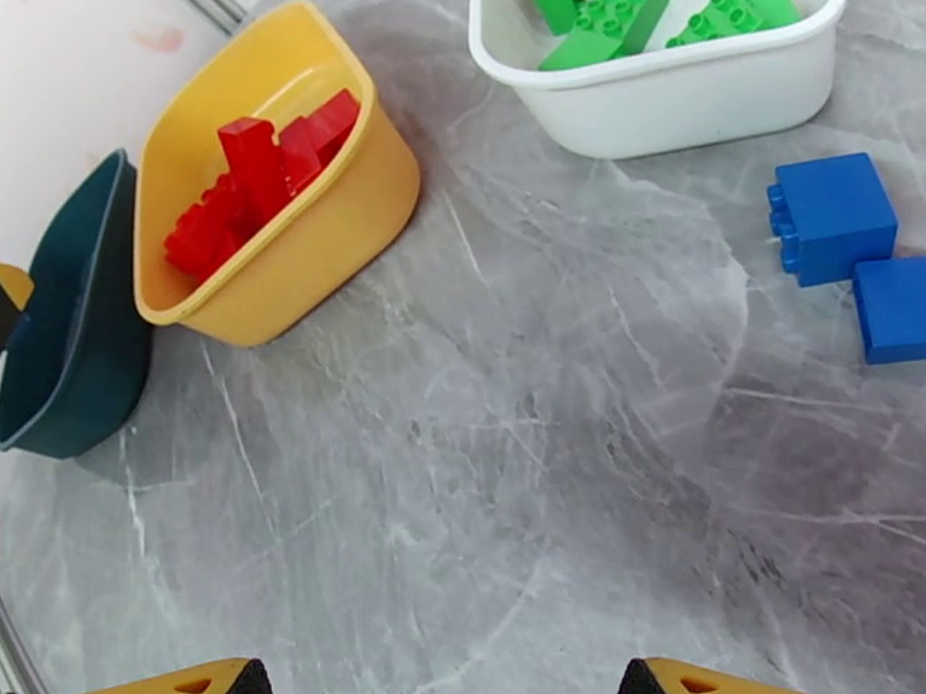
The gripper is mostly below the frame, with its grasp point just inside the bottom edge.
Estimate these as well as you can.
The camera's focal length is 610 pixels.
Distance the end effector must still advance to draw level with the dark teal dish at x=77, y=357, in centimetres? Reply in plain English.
The fingertips would draw level with the dark teal dish at x=77, y=357 after a forward move of 23 cm.

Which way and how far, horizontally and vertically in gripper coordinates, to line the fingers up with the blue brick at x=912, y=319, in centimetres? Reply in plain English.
To line the gripper up with the blue brick at x=912, y=319 in its own frame, it should move 15 cm right and 4 cm up.

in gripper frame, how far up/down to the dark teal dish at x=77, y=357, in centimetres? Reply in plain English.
The up/down move of the end effector in its own frame that lines it up with the dark teal dish at x=77, y=357 is 4 cm down.

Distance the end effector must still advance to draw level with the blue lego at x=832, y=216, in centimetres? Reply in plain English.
The fingertips would draw level with the blue lego at x=832, y=216 after a forward move of 10 cm.

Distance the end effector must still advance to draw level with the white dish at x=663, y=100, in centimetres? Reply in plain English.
The fingertips would draw level with the white dish at x=663, y=100 after a forward move of 16 cm.

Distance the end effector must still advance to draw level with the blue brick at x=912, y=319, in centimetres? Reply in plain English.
The fingertips would draw level with the blue brick at x=912, y=319 after a forward move of 8 cm.

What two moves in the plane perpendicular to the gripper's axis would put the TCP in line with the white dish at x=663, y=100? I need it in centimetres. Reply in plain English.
The sideways and vertical offset from the gripper's axis to the white dish at x=663, y=100 is 8 cm right and 9 cm up.

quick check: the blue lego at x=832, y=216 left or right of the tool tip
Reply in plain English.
With the gripper as reference, the blue lego at x=832, y=216 sits to the right.

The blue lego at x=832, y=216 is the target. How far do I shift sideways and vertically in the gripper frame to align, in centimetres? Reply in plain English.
The in-plane displacement from the gripper axis to the blue lego at x=832, y=216 amounts to 12 cm right and 6 cm up.

